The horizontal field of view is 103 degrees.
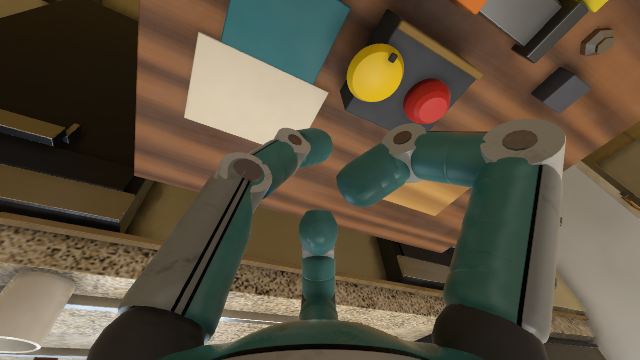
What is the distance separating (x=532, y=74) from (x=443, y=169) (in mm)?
319

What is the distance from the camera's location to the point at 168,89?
277mm

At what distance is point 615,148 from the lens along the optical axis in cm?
155.3

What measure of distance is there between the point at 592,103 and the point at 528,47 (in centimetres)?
16.3

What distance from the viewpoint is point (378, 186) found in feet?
0.298

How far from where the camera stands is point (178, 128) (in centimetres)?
31.0

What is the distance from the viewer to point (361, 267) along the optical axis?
2.285 feet

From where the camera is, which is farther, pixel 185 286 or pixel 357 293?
pixel 357 293

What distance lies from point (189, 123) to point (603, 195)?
1505 mm

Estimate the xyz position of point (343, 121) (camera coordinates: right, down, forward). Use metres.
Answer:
(0.029, -0.073, 0.319)

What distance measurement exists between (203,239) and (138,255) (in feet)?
1.574

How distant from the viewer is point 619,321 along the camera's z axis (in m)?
0.908

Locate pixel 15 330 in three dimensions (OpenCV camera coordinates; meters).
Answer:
(-0.380, 0.188, 0.319)

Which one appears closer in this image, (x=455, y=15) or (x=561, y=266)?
(x=455, y=15)

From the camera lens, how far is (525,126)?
0.068 metres

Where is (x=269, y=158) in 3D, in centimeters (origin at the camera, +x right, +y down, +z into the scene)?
(-1.8, -0.8, 9.3)

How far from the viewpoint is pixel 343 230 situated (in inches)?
29.99

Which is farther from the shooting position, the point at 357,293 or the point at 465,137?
the point at 357,293

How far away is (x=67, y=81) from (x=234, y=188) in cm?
77.9

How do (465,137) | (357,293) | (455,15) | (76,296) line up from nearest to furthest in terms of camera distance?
(465,137) < (455,15) < (76,296) < (357,293)

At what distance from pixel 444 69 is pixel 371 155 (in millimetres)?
197

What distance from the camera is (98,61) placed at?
0.671 m

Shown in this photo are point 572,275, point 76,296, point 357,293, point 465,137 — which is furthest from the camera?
point 572,275
